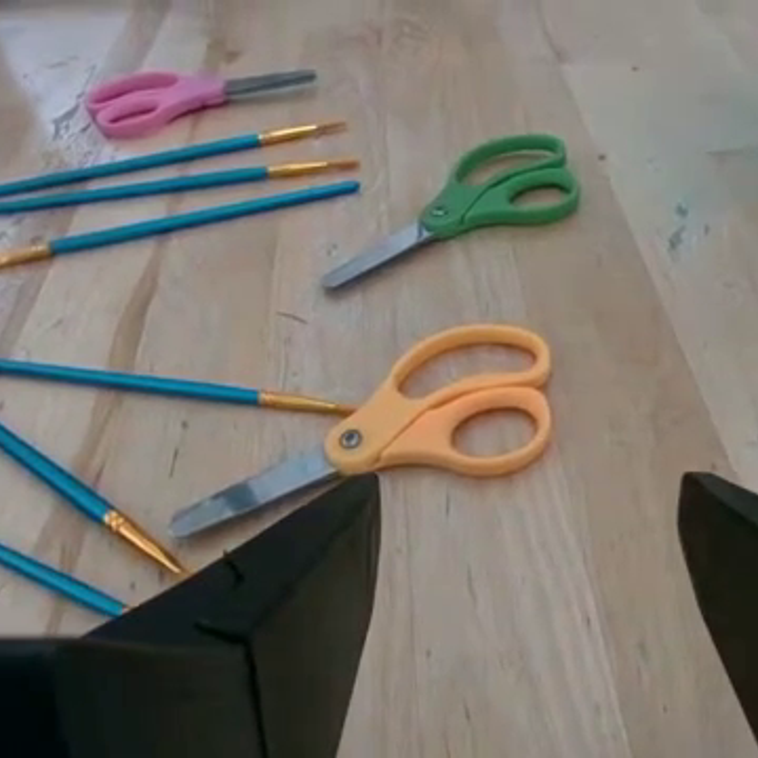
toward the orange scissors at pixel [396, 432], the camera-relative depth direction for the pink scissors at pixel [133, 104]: closer
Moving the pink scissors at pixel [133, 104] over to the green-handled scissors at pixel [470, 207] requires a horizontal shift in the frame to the right.
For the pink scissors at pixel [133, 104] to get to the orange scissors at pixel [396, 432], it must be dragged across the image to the right.
